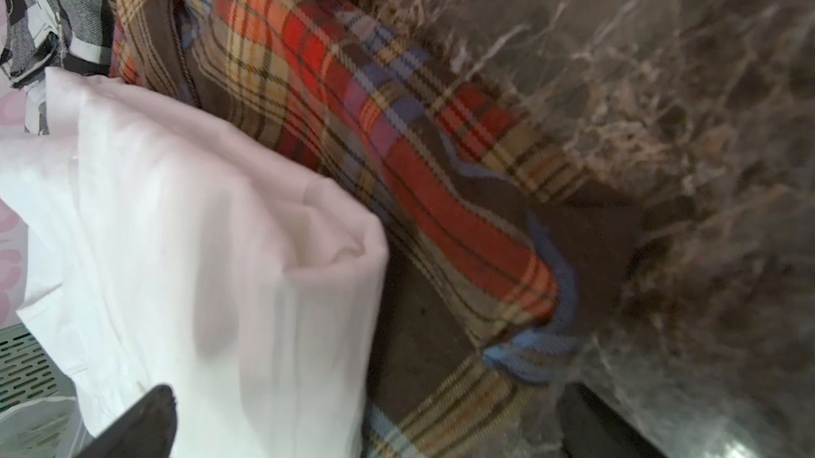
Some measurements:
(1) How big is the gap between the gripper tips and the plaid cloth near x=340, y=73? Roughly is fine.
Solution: About 8 centimeters.
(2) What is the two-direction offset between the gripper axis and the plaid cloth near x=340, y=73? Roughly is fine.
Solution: Left by 1 centimeter and up by 7 centimeters.
